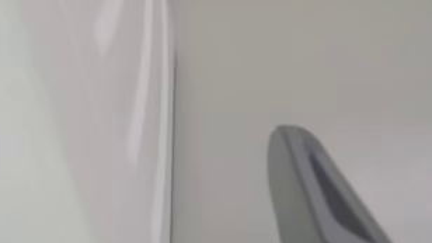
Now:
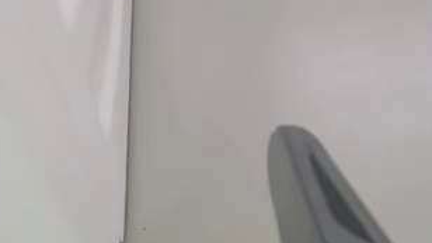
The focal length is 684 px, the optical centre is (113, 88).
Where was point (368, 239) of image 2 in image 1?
on the gripper
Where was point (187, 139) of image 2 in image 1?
out of view
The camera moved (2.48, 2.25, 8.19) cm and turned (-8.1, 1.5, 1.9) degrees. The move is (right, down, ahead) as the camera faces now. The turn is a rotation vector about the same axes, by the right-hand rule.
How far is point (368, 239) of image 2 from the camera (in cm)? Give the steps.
Same point in image 1: it moves with the camera, so can't triangulate
Depth by eye ≈ 8.3 cm
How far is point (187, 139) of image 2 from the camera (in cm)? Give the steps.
Same point in image 1: out of view, so can't triangulate
Depth by eye ≈ 51.1 cm
